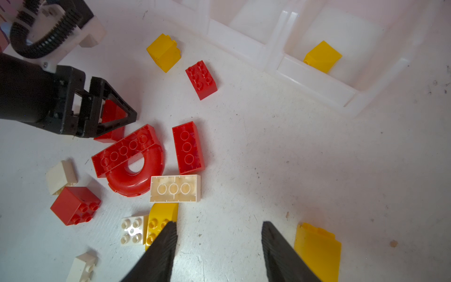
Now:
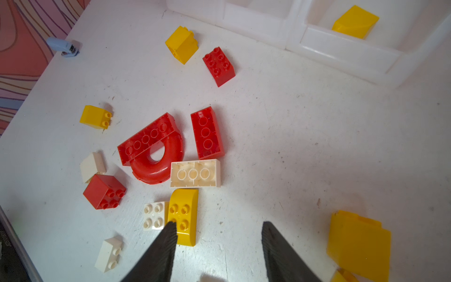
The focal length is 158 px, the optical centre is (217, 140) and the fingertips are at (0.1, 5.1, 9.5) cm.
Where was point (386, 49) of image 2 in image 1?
[345, 86]
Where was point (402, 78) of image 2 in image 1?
[356, 112]
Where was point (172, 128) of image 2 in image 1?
[152, 140]
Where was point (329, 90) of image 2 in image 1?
[300, 113]
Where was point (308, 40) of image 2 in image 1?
[284, 68]
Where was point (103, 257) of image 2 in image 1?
[74, 275]
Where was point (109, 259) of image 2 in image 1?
[81, 276]
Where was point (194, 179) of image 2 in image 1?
[175, 194]
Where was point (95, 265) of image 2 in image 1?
out of view
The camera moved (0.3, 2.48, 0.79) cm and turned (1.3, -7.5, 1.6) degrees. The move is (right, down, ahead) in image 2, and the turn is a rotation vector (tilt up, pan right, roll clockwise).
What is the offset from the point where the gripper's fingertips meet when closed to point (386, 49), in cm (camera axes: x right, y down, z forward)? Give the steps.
In image 1: (345, 86)
Lens distortion: small
Without the rotation = (345, 86) rotated by (-1.3, 7.5, -1.6) degrees = (380, 79)
Shift in y = 79 - 49 = 30 px
Pixels from centre = 79 - 140 = -61 px
Depth = (focal length * move down - pixels from centre * move ahead) / shift = (158 * 2.48 - (-61) * 0.79) / 30 = (391.84 - (-48.19)) / 30 = 440.03 / 30 = 14.7 cm
Right of the camera ~ 15.8 cm
Down from the camera ~ -7.9 cm
From the fingertips = (right, down, depth) - fingertips = (15.8, -7.9, 14.7) - (0.1, 5.1, 9.5) = (15.7, -13.0, 5.2) cm
Between the fingers? no
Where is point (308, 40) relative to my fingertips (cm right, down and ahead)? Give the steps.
In image 1: (284, 68)
Lens distortion: small
Without the rotation = (284, 68) rotated by (-1.3, 7.5, -1.6) degrees = (307, 65)
Shift in y = 65 - 40 = 25 px
Pixels from centre = 65 - 140 = -75 px
Depth = (focal length * move down - pixels from centre * move ahead) / shift = (158 * 2.48 - (-75) * 0.79) / 25 = (391.84 - (-59.25)) / 25 = 451.09 / 25 = 18.0 cm
Right of the camera ~ 10.4 cm
Down from the camera ~ -10.7 cm
From the fingertips = (right, down, depth) - fingertips = (10.4, -10.7, 18.0) - (0.1, 5.1, 9.5) = (10.3, -15.8, 8.5) cm
Between the fingers? no
